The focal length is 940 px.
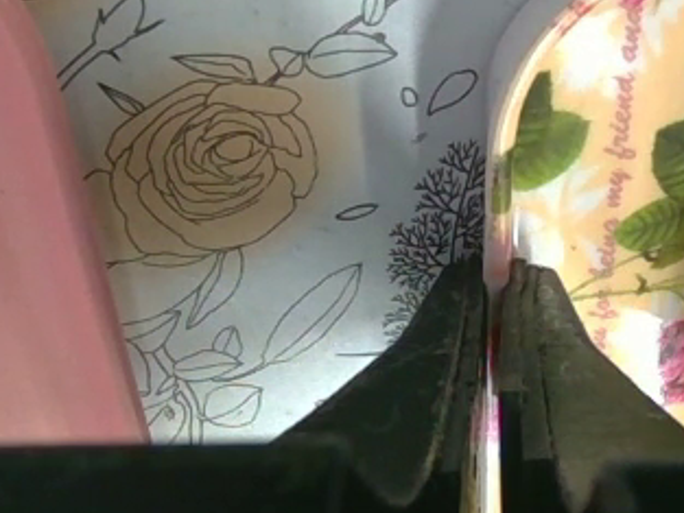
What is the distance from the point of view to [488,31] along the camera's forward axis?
0.126 m

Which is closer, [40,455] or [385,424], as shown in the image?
[40,455]

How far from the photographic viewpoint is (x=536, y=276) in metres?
0.128

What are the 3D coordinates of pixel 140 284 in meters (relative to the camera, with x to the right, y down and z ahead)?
(-0.026, 0.003, 0.133)

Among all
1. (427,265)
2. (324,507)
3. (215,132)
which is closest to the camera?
(324,507)

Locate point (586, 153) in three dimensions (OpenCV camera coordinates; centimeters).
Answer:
(3.8, -1.6, 14.0)

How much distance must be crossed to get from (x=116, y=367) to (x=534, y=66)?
69mm

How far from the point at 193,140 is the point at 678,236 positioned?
0.279 feet

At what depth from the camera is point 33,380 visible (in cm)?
13.4

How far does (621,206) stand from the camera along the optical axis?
0.149 metres

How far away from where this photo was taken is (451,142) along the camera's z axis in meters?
0.135

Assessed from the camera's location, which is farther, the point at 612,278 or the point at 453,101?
the point at 612,278

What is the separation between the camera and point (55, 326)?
0.129 m

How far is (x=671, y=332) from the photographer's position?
0.171 meters

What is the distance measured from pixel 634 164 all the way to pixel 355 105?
49 mm

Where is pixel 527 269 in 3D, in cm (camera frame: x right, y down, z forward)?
(2.6, 0.2, 13.1)

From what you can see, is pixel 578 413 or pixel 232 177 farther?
pixel 232 177

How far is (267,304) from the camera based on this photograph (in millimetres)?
141

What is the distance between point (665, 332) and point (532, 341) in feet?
0.254

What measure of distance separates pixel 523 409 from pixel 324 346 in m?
0.067

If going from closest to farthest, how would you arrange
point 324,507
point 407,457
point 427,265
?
point 324,507 → point 407,457 → point 427,265

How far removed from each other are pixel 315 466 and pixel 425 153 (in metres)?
0.103

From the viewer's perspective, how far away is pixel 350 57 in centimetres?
12.2
